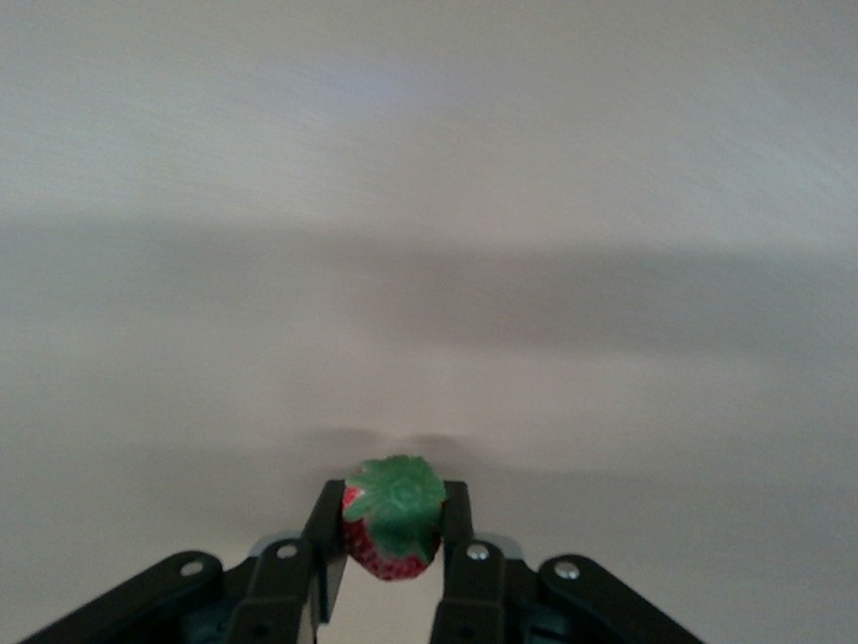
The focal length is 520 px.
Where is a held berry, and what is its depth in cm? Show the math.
Position in the image: (392, 534)
Edges: (394, 456), (394, 580)
Apparent span = 580 - 456 = 124 px
Actual span ~ 3.3 cm
Distance = focal length * actual span / apparent span = 520 * 3.3 / 124 = 13.8 cm
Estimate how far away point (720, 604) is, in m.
0.177
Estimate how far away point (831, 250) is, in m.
0.150
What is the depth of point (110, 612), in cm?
9.7
